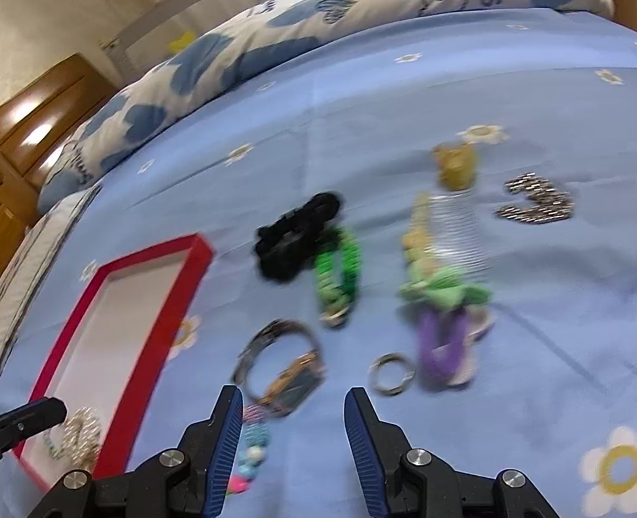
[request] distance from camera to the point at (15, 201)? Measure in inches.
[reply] 32.6 in.
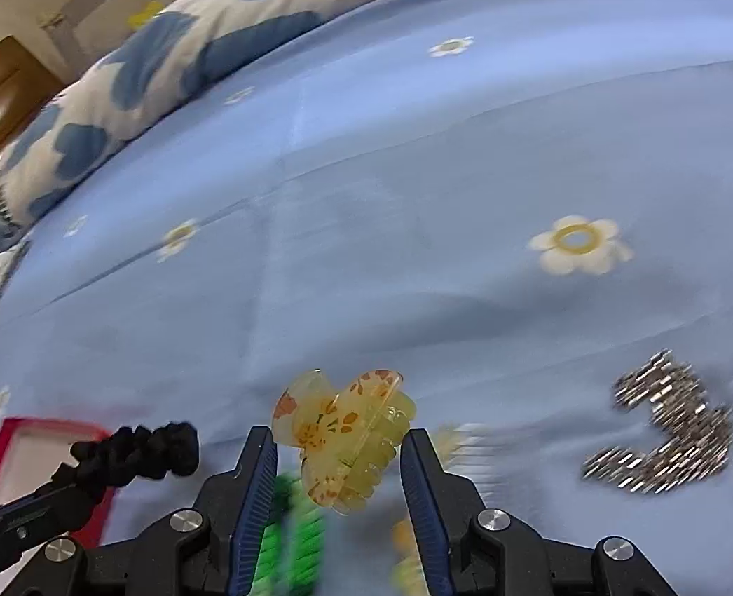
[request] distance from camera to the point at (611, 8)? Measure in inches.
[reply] 13.9 in.
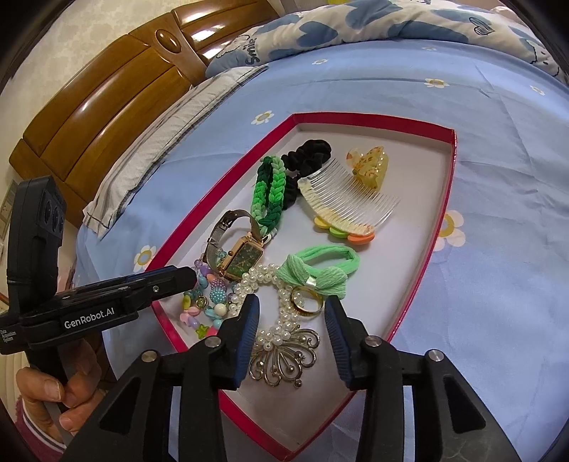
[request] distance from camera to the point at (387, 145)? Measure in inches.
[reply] 7.8 in.
